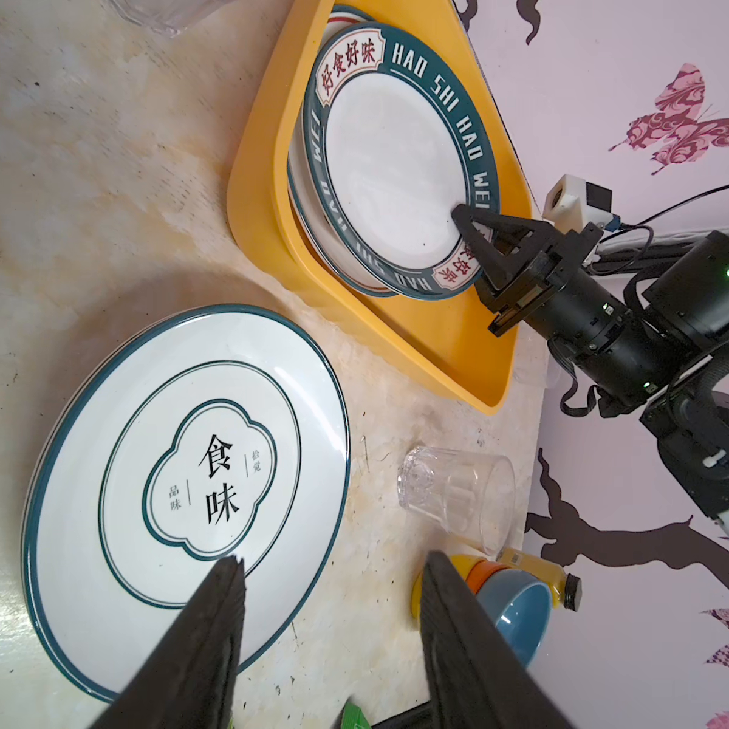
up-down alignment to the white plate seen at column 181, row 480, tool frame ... 77 millimetres down.
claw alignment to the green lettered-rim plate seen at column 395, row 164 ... 61 millimetres right and 63 millimetres up.
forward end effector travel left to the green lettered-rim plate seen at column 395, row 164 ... 297 millimetres.
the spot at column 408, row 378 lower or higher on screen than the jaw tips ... Higher.
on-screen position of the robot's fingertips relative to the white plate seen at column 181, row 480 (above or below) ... Below.
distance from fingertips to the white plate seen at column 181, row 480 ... 157 millimetres.
